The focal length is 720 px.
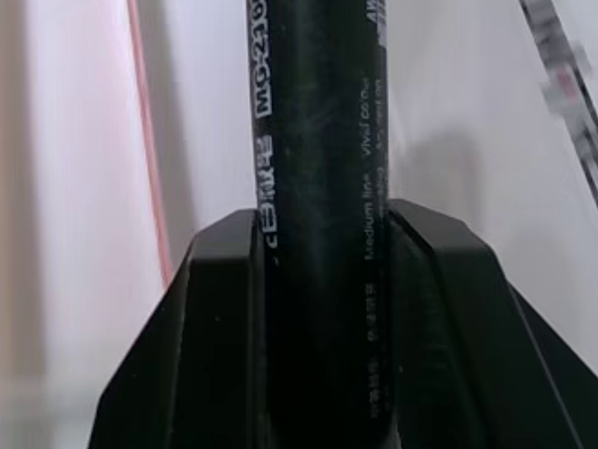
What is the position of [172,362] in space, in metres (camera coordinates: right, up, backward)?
(-0.012, -0.013, -0.068)

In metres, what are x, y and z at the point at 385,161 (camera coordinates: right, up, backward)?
(0.011, 0.008, -0.092)

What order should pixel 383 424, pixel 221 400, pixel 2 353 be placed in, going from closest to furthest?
pixel 221 400
pixel 383 424
pixel 2 353

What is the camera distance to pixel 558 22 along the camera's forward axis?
13.9 cm

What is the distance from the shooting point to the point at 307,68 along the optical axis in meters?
0.087

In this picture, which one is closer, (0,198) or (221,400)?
(221,400)

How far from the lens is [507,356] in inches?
2.65

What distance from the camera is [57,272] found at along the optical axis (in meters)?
0.172

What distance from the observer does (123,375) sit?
0.222 ft

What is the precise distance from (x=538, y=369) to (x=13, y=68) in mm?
161

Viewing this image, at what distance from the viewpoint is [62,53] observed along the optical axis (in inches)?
7.40

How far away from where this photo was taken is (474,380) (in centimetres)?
6.5

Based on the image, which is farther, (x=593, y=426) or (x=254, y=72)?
(x=254, y=72)

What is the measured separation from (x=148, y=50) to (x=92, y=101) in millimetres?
22

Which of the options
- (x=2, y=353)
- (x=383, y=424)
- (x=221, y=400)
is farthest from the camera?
(x=2, y=353)

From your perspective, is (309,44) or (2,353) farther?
(2,353)

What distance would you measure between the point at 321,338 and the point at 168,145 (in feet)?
0.368

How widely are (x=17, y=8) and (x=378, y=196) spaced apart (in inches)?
5.59

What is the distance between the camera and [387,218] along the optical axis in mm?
91

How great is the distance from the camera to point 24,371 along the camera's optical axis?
6.46 inches

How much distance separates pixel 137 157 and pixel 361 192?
110 mm

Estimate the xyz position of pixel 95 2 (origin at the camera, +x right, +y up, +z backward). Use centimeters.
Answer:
(-5.7, 6.2, -19.4)

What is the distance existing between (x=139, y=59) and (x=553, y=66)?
0.108 m
